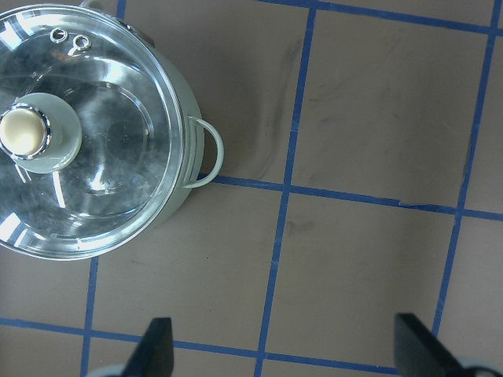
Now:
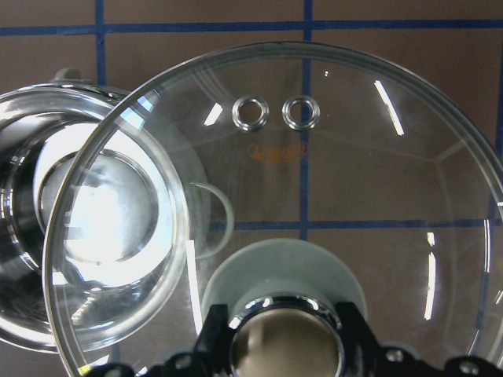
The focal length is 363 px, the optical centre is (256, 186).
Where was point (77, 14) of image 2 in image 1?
out of view
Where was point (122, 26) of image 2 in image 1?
out of view
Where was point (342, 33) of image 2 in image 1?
[324, 14]
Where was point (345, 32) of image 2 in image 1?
[327, 13]
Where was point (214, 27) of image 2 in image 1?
out of view
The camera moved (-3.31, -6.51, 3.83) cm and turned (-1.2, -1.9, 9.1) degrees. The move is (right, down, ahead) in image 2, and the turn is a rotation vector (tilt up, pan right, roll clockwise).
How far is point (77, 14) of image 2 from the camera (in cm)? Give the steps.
In image 1: out of view, so can't triangulate
Estimated depth ≈ 41.6 cm
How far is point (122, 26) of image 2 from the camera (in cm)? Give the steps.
In image 1: out of view, so can't triangulate
Estimated depth ≈ 41.7 cm
